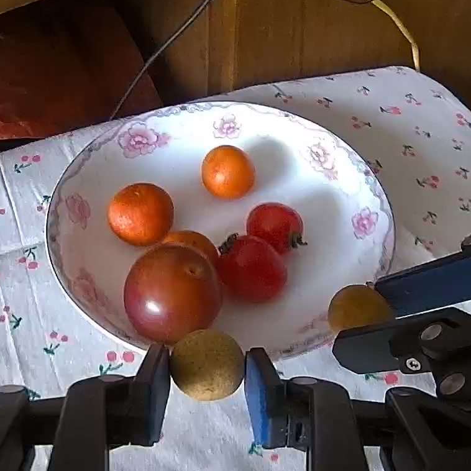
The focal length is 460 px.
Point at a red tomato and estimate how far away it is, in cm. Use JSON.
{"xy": [250, 268], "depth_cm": 21.8}
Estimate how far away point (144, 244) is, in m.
0.245
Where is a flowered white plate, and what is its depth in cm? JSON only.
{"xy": [309, 169], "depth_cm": 28.2}
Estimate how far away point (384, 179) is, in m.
0.300
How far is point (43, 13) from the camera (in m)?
0.369
